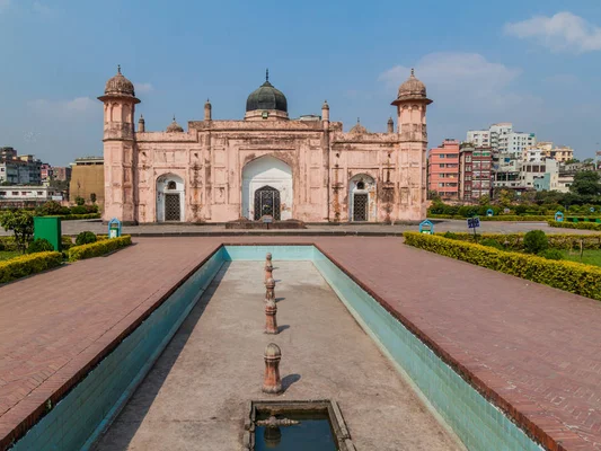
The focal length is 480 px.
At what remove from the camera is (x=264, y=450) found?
423cm

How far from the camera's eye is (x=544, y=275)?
935 centimetres

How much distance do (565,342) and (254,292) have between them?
254 inches

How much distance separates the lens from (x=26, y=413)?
10.9ft

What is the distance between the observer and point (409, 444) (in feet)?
13.8

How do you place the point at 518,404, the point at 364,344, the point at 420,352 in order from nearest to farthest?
the point at 518,404, the point at 420,352, the point at 364,344

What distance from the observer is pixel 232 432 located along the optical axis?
428cm

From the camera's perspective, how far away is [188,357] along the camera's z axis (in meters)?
6.36

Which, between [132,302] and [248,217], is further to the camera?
[248,217]

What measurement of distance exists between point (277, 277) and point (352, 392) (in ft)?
23.9

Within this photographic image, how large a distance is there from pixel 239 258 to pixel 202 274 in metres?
4.82

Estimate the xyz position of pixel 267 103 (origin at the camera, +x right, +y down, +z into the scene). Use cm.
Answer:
(-222, -828, 3233)

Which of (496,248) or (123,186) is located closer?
(496,248)

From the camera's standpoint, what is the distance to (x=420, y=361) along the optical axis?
5.47m

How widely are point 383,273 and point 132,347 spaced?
5.94 metres

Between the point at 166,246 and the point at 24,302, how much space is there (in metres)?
8.61

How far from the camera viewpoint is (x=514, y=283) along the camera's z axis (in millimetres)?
9380

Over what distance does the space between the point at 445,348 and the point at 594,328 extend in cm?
264

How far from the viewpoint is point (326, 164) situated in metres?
28.2

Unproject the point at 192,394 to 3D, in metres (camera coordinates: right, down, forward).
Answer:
(-1.17, 1.83, 5.16)

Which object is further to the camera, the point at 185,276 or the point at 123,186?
the point at 123,186

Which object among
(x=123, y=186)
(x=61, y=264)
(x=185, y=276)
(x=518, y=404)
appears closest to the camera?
(x=518, y=404)

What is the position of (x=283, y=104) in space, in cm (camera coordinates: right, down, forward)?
(-119, -843, 3326)
